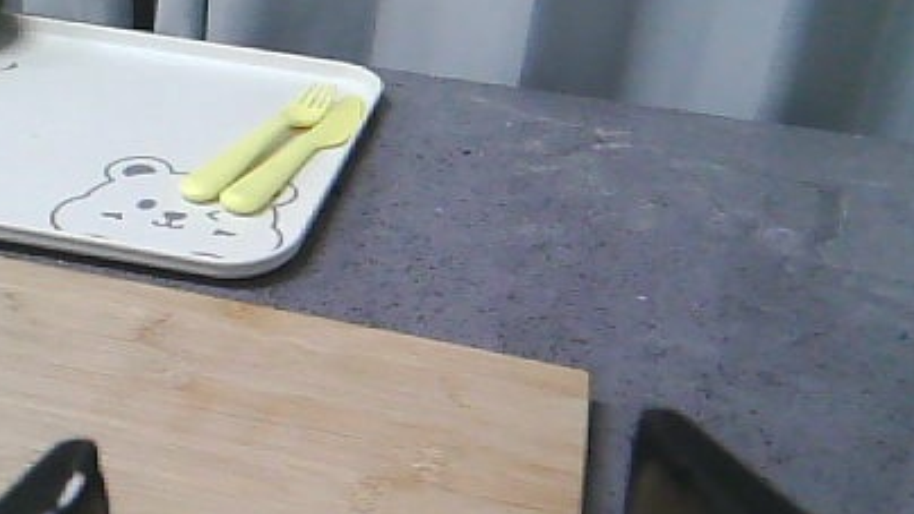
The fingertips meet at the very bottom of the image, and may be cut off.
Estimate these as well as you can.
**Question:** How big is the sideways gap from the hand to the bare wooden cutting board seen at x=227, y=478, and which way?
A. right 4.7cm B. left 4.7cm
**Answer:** B

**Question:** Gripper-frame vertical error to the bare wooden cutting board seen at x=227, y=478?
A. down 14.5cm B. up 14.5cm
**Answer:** A

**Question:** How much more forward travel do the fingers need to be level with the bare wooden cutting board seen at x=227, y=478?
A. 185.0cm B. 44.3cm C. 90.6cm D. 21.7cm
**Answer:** D

